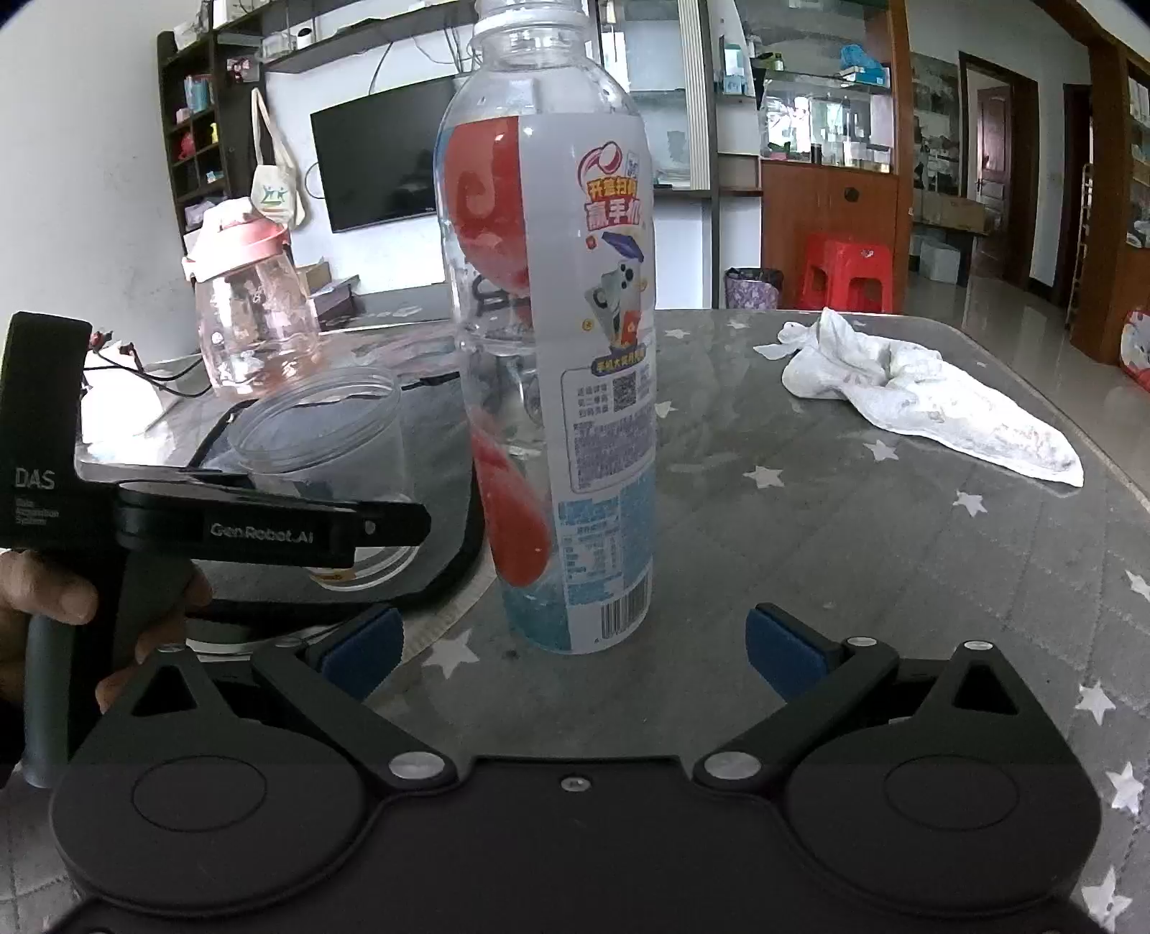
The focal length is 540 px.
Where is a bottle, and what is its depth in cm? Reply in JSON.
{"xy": [540, 150], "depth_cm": 10.2}
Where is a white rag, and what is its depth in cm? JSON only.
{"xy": [904, 387], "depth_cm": 32.2}
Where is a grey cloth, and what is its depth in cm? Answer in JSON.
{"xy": [864, 546], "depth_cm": 22.8}
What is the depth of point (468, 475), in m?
0.30
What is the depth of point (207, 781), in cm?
4.4
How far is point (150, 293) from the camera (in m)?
1.66
